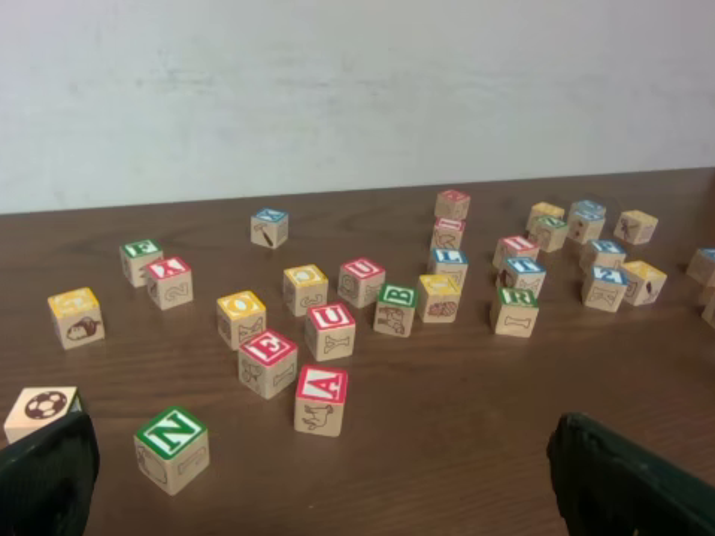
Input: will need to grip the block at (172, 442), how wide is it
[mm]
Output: 43
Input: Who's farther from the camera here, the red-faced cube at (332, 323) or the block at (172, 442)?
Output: red-faced cube
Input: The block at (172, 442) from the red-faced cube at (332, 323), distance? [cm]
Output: 14.4
